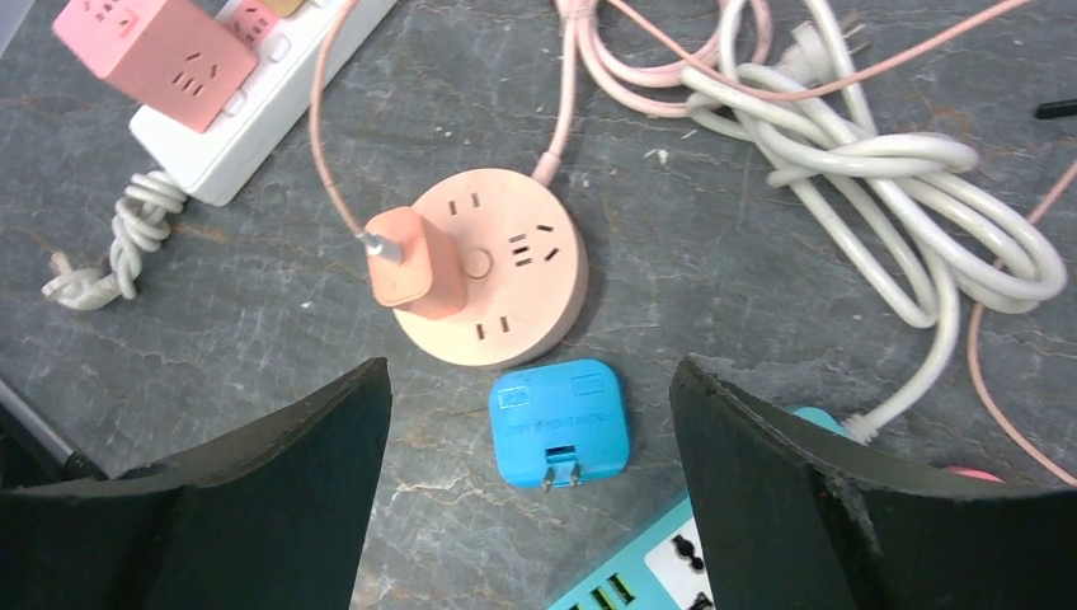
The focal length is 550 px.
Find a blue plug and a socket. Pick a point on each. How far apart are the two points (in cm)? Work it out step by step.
Blue plug: at (559, 422), depth ≈ 26.1 cm
Socket: at (488, 206), depth ≈ 27.5 cm
Offset in the image plane ≈ 11.1 cm
Depth offset = 27.5 - 26.1 = 1.4 cm
Total distance = √(offset in the image plane² + depth offset²) = √(11.1² + 1.4²) = 11.2 cm
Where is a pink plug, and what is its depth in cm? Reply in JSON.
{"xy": [151, 45], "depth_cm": 27.8}
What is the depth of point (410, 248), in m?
0.23
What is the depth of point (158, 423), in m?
0.34
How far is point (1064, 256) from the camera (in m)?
0.23
